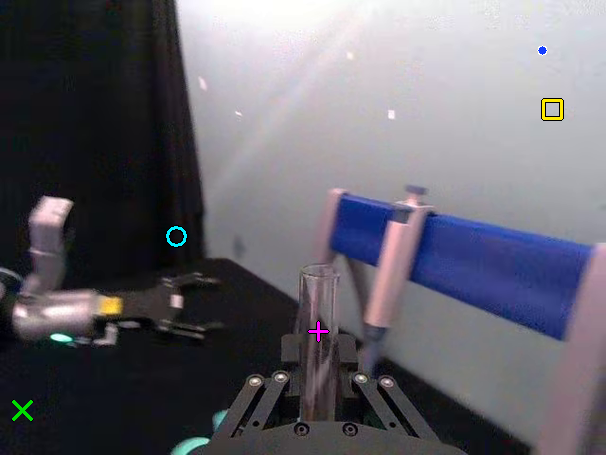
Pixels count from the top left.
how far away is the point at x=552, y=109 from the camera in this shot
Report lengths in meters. I'd estimate 0.343m.
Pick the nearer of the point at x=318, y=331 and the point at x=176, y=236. The point at x=318, y=331 is in front.
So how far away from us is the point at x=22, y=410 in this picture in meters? It's 0.473m away.
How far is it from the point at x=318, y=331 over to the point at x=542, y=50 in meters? The distance is about 0.358m.
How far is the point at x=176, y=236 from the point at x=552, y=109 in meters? About 0.925m apart.
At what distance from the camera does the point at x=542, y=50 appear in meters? 0.342m.
